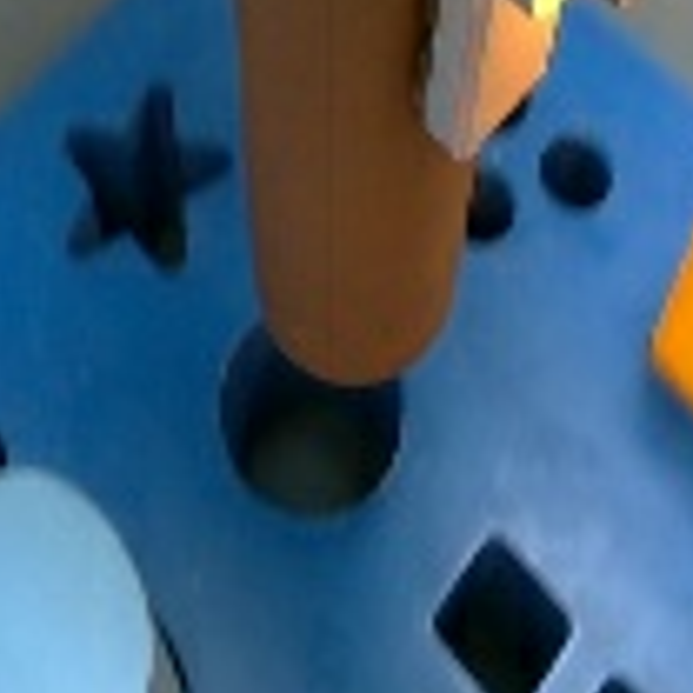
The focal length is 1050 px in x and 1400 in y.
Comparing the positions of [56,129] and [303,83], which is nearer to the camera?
[303,83]

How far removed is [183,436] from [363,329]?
8.4 cm

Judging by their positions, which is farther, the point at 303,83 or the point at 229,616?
the point at 229,616

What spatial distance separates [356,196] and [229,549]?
104 millimetres

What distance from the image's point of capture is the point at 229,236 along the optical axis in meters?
0.26

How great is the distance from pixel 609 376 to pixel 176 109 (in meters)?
0.12

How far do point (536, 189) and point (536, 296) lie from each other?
2.3 cm

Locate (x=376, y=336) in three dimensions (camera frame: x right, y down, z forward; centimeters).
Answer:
(0.5, -0.2, 17.6)

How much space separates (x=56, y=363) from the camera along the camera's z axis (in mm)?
251

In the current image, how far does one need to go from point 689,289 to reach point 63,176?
0.508 ft

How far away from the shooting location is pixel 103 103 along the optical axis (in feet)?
0.91

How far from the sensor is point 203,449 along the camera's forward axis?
244 mm

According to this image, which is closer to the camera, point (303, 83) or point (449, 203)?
point (303, 83)

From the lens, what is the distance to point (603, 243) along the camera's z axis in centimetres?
26.4

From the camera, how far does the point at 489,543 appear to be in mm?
240

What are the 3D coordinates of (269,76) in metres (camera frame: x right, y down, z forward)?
(-0.010, -0.027, 0.139)

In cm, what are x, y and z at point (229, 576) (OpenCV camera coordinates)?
(-2.6, 3.7, 23.4)

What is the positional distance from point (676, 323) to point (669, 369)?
13mm

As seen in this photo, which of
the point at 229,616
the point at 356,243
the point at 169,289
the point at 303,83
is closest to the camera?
the point at 303,83

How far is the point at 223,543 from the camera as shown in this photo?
0.24 meters

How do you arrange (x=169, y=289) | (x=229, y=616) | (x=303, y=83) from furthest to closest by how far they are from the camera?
(x=169, y=289), (x=229, y=616), (x=303, y=83)

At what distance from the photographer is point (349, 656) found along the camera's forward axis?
22.9 centimetres

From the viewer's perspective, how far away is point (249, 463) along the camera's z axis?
0.29m
